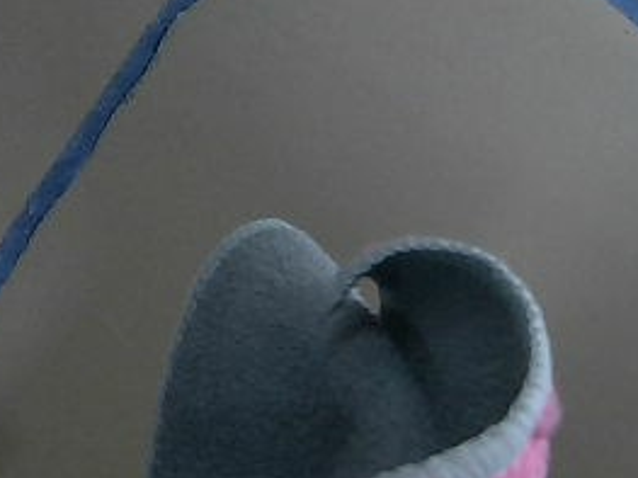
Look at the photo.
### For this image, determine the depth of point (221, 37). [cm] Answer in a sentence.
Point (221, 37) sits about 38.6 centimetres away.

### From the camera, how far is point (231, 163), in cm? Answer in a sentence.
It's 40.5 centimetres away.

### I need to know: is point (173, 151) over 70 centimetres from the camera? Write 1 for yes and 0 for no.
0

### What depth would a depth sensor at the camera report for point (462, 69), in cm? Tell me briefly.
Depth: 42.4 centimetres.

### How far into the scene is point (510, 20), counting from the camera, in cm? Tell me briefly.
Roughly 42.4 centimetres.

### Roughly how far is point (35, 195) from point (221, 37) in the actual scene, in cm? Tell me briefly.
Approximately 8.3 centimetres.

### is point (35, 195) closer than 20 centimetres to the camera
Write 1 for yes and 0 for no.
0

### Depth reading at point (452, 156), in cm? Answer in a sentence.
I'd say 43.6 centimetres.

